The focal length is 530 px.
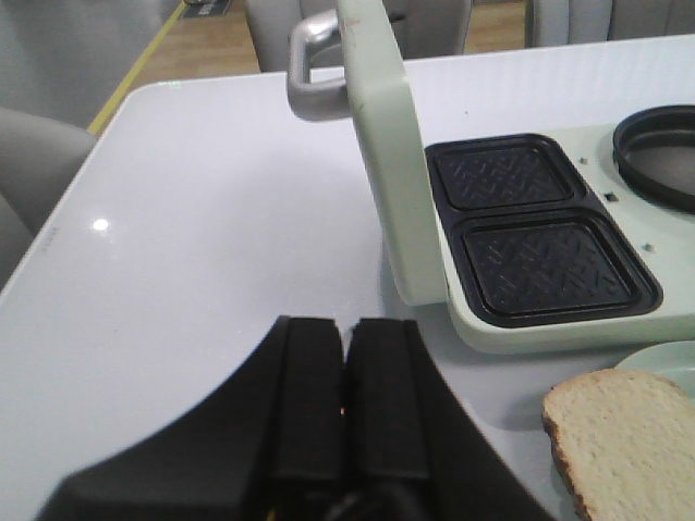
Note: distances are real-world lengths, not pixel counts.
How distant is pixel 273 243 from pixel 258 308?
0.089 metres

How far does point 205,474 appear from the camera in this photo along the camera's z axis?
2.56 inches

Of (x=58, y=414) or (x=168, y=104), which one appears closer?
(x=58, y=414)

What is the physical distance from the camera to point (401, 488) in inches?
2.81

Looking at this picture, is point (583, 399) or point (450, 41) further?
point (450, 41)

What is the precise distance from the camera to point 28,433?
16.32 inches

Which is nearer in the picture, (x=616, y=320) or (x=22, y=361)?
(x=616, y=320)

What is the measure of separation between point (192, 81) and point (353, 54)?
0.657m

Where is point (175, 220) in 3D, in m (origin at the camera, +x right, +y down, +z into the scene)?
(-0.192, -0.045, 0.597)

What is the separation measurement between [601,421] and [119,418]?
1.127 feet

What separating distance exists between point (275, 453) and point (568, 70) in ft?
2.752

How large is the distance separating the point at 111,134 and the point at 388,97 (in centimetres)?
61.5

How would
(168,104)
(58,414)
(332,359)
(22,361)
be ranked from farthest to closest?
(168,104)
(22,361)
(58,414)
(332,359)

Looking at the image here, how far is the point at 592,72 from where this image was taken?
77.0 cm

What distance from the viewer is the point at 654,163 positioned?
502mm

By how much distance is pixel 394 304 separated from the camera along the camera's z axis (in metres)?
0.477

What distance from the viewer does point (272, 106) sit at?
2.545 feet

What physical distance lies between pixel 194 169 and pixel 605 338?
50.2 centimetres

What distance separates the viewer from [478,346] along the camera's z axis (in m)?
0.389

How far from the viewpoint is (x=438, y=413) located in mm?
86

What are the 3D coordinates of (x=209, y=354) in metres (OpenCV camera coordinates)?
(-0.116, 0.079, 0.456)

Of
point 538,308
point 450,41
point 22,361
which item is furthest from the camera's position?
point 450,41

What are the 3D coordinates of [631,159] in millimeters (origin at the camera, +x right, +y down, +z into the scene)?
(270, -97, 508)
